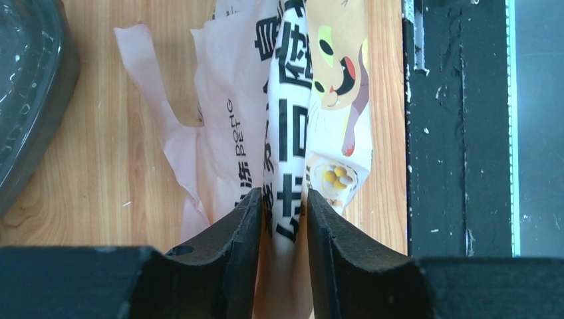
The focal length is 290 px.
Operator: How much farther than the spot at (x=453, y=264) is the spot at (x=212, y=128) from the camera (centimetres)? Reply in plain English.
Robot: by 14.2 cm
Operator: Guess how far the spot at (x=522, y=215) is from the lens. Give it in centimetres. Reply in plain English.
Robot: Its depth is about 31.3 cm.
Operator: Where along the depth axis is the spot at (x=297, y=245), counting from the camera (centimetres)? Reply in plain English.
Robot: I'd say 12.2 cm.
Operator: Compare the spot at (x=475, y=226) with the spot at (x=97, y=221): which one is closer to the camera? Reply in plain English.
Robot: The spot at (x=97, y=221) sits closer.
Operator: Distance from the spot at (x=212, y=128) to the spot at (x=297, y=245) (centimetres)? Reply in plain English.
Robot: I'd say 9.2 cm.
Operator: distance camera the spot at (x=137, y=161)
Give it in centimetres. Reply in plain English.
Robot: Close to 26.4 cm.
